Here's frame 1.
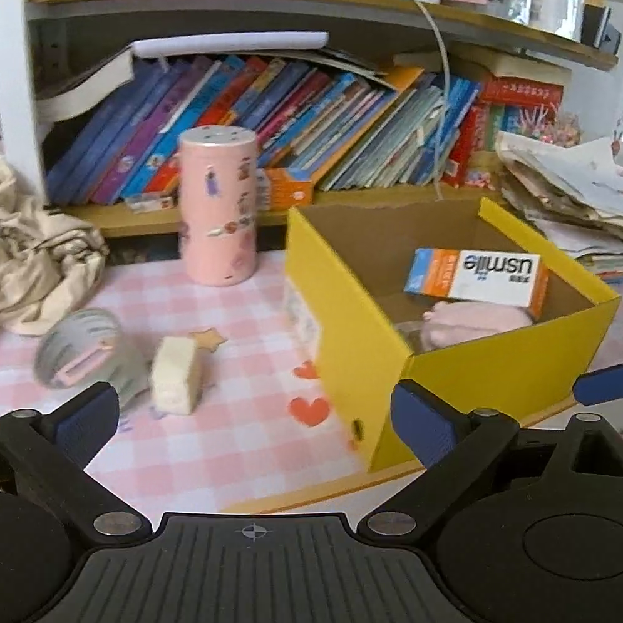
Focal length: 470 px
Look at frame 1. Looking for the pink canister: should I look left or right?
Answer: left
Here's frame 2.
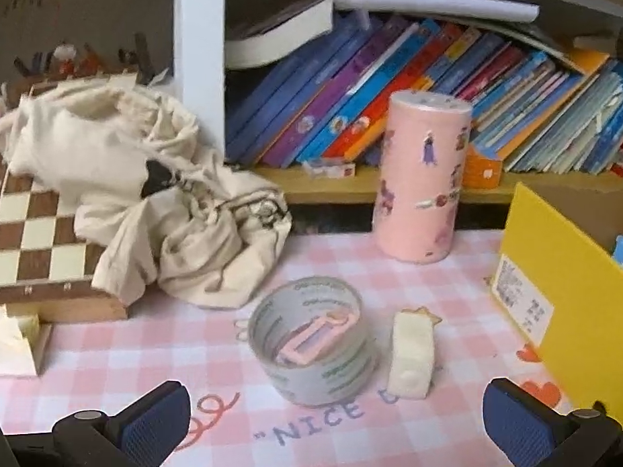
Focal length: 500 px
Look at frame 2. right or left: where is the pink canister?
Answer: right
